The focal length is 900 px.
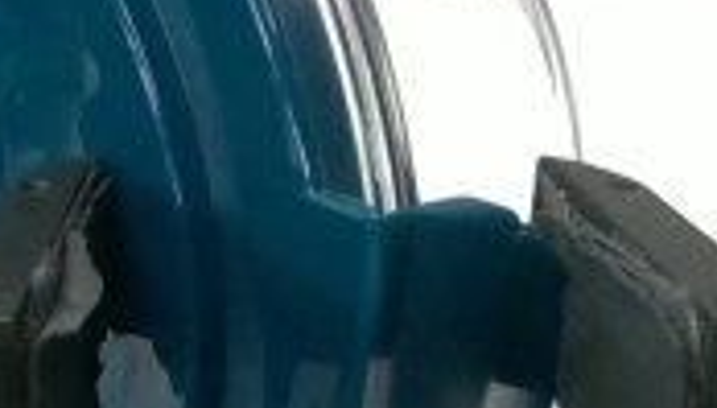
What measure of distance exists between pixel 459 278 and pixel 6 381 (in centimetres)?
3.9

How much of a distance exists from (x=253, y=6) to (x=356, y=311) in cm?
2.9

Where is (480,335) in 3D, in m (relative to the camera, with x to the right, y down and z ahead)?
(0.011, 0.012, 0.083)

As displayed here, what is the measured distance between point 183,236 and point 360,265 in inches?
0.89

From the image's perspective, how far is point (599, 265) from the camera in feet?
0.278

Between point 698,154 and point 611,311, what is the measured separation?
0.354 m

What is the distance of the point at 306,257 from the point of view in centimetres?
8.0

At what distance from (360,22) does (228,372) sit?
0.038m

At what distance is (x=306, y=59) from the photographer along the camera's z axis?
0.262ft

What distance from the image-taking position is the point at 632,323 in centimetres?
8.0

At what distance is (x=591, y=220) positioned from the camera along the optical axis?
0.292 ft

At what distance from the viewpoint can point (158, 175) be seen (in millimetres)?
91

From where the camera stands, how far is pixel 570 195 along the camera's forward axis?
9.4 cm

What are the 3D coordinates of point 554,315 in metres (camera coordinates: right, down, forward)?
(0.019, 0.011, 0.092)

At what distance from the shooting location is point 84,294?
0.080 metres

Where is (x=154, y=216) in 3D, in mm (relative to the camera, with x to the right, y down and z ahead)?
(-22, 1, 93)

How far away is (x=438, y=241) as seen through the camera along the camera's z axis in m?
0.078
